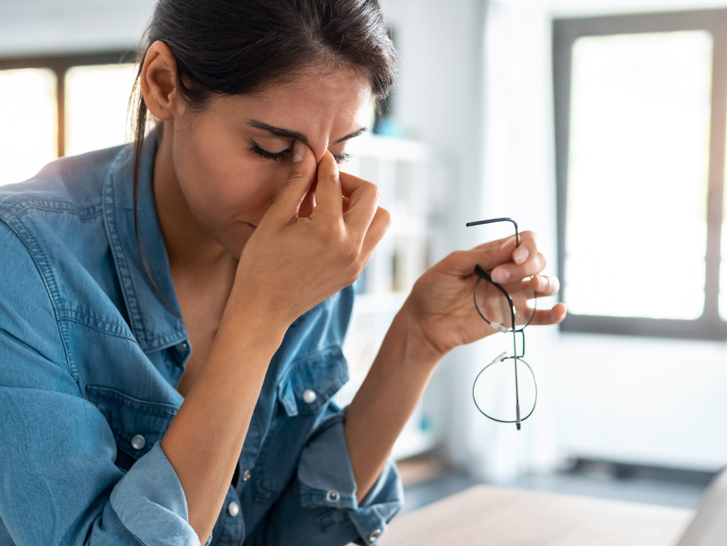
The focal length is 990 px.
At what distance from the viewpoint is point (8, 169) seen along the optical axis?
6.07 metres

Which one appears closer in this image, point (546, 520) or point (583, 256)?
point (546, 520)

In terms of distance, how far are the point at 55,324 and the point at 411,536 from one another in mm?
552

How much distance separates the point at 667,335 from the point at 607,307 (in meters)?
0.32

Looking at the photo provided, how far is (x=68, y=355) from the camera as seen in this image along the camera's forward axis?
89 cm

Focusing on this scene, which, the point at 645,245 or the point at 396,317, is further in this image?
the point at 645,245

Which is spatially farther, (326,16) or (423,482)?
(423,482)

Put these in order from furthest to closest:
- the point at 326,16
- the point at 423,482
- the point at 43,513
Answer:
1. the point at 423,482
2. the point at 326,16
3. the point at 43,513

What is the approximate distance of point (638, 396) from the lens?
4.99 meters

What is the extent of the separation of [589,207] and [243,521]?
4326mm

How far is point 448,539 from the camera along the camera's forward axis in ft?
3.95

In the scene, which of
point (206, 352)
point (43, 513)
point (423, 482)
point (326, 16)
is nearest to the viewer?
point (43, 513)

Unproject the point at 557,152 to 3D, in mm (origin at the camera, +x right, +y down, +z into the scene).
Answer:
(994, -621, 5212)

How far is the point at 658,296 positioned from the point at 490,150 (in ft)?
3.66

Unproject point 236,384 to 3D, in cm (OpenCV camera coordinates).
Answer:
(-11, 10, 86)

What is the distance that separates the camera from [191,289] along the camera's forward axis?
1123 millimetres

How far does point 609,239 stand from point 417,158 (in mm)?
1050

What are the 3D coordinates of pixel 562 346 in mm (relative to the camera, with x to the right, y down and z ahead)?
(1023, 381, 5195)

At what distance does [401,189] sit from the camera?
5100 mm

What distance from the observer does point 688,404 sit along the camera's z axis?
4.88 metres

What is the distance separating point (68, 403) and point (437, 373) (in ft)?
14.6

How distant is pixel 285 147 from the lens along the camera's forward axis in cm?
94

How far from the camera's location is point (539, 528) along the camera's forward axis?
4.16 ft
